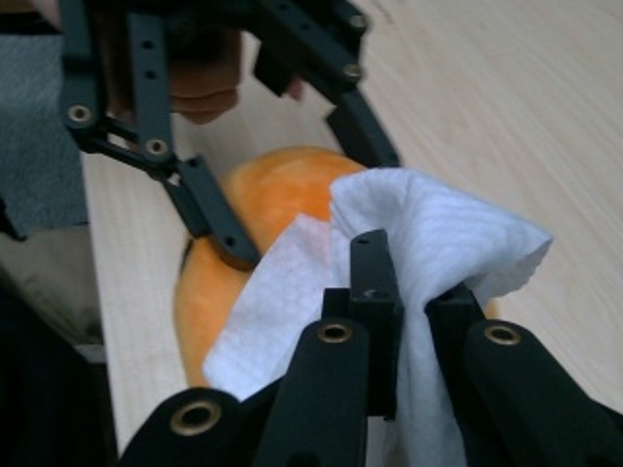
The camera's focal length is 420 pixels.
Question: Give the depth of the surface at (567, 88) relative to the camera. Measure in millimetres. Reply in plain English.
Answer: The surface at (567, 88) appears at a camera distance of 327 millimetres.

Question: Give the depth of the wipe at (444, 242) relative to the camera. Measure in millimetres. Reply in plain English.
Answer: The wipe at (444, 242) appears at a camera distance of 88 millimetres.

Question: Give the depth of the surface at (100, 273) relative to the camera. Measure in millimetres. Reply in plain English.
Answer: The surface at (100, 273) appears at a camera distance of 236 millimetres.

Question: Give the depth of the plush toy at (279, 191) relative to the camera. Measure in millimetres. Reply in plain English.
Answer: The plush toy at (279, 191) appears at a camera distance of 139 millimetres.

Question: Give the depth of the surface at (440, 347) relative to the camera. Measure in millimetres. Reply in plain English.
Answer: The surface at (440, 347) appears at a camera distance of 74 millimetres.

